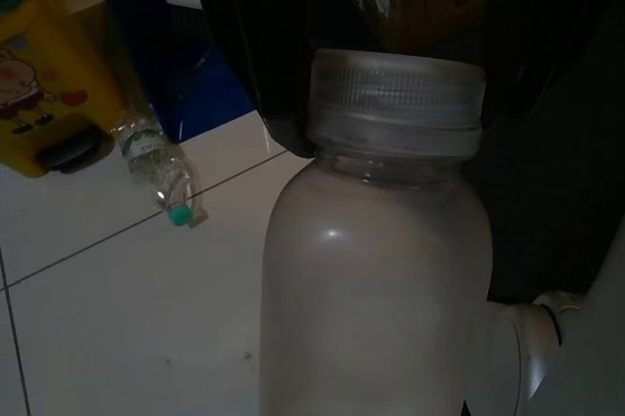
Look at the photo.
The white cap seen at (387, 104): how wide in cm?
1.7 centimeters
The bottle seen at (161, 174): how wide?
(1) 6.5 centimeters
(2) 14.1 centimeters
1
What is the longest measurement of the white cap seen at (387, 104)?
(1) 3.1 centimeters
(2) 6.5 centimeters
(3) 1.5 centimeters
1
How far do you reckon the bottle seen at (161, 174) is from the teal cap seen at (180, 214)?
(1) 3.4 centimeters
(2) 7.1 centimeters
2
